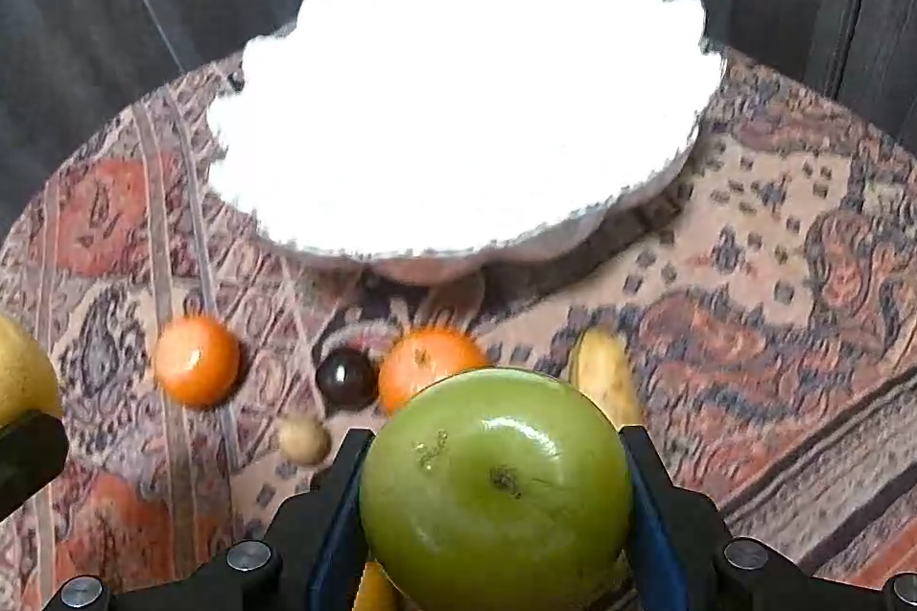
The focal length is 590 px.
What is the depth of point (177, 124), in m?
0.418
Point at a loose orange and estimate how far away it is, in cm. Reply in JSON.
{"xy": [197, 361], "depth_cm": 25.2}
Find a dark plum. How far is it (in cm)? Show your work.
Position in the image: (348, 377)
Edge pixels: (346, 345), (346, 411)
Span in pixels = 411 - 345 = 66 px
Actual span ≈ 2.9 cm
Depth = focal length * actual span / span in pixels = 590 * 2.9 / 66 = 25.9 cm
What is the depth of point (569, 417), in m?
0.092
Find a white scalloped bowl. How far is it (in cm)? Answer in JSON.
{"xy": [468, 126], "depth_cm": 35.5}
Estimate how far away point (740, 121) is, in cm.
32.9
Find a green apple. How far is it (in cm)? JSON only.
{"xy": [497, 495], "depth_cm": 8.4}
